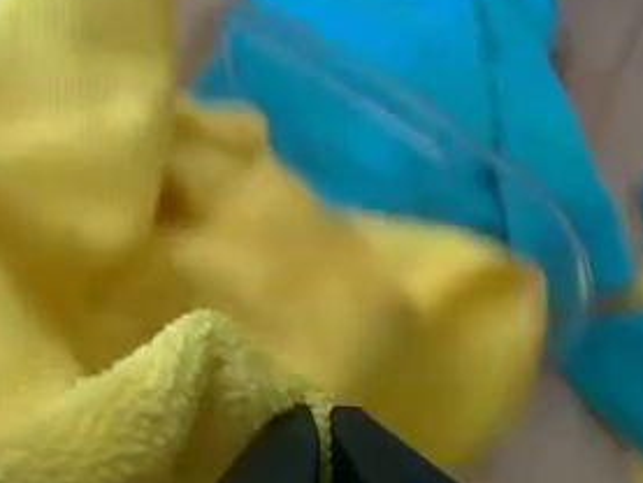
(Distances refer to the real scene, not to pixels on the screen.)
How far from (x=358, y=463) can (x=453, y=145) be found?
230 mm

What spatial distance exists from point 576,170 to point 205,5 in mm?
171

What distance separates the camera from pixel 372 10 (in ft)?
1.09

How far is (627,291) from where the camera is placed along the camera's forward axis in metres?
0.33

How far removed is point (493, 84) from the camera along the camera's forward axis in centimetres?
31.2

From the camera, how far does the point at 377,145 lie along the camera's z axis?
1.014ft

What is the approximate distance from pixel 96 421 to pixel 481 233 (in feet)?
0.71

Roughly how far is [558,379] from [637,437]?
37 millimetres

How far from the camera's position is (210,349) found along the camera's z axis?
0.10 metres

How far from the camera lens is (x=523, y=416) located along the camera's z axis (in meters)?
0.30

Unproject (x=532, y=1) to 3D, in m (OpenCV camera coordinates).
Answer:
(0.098, -0.112, 0.376)

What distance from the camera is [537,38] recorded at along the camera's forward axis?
359 millimetres

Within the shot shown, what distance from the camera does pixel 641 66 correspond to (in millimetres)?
404

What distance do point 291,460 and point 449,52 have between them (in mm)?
260

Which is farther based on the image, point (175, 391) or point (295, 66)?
point (295, 66)

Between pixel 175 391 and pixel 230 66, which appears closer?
pixel 175 391

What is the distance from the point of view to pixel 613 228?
1.021 ft

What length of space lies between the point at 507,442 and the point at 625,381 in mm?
52

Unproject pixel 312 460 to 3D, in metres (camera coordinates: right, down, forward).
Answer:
(-0.001, 0.025, 0.083)

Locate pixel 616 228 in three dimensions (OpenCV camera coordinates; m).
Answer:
(0.117, -0.004, 0.312)
